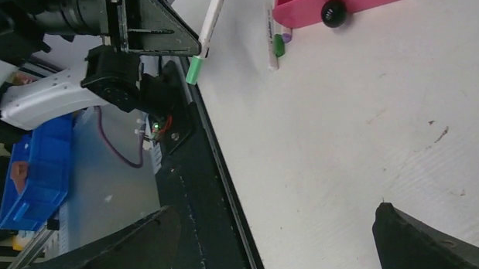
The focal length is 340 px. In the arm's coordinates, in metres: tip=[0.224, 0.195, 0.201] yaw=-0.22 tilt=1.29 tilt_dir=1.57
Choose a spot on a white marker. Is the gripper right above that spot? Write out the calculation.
White marker: at (216, 10)
Spot straight below the gripper: (409, 249)
Error right in the image ≈ -0.135 m
Error up in the image ≈ 0.253 m
Image right, in the arm's axes = (cos(yaw), sin(yaw)) = (cos(-0.22), sin(-0.22)) = (0.976, -0.218)
Image up, in the arm's axes = (-sin(yaw), cos(yaw)) = (0.218, 0.976)
Move = error right * image right + error up * image up = -0.135 * (0.976, -0.218) + 0.253 * (0.218, 0.976) = (-0.077, 0.276) m
New position = tip + move = (0.224, 0.195) + (-0.077, 0.276) = (0.147, 0.471) m
Distance to move = sqrt((-0.077)^2 + 0.276^2) = 0.287 m
Lined up (within 0.02 m)? 0.287 >= 0.02, so no
